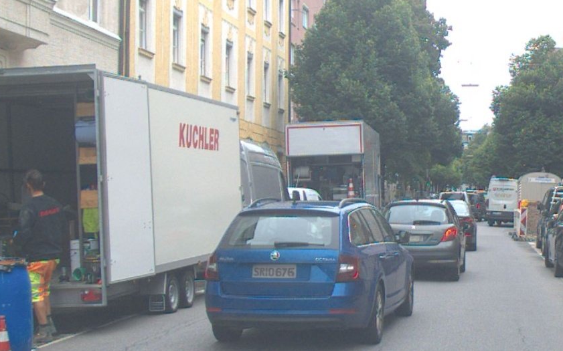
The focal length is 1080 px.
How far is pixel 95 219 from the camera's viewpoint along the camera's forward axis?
14.6 meters

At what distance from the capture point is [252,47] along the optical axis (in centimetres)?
5042

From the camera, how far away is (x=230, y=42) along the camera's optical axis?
46402 millimetres

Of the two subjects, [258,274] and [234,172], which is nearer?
[258,274]

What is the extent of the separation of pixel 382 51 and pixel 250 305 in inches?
1746

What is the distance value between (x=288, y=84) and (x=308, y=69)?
4716mm

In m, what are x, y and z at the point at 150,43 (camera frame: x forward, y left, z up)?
(36.03, 4.18, 4.07)

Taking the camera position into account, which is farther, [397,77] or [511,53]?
[511,53]

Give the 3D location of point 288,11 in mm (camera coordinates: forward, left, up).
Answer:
(59050, -418, 8494)

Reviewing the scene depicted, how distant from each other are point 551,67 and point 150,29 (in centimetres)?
3799

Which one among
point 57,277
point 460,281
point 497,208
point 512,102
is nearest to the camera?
point 57,277

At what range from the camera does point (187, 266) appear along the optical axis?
1492cm

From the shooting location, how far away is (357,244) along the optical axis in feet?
34.3

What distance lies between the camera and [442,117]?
212ft

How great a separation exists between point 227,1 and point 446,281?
1103 inches

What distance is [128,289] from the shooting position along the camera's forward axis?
13.9 metres

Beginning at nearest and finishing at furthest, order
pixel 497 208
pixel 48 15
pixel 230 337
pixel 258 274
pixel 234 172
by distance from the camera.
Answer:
pixel 258 274, pixel 230 337, pixel 234 172, pixel 48 15, pixel 497 208

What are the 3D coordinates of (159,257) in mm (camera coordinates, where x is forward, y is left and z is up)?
(13770, 1505, -977)

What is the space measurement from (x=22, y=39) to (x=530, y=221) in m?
22.7

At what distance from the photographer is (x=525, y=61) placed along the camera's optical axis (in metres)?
69.4

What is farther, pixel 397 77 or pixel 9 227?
pixel 397 77

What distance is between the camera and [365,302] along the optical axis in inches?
412

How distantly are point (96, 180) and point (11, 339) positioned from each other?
492 cm
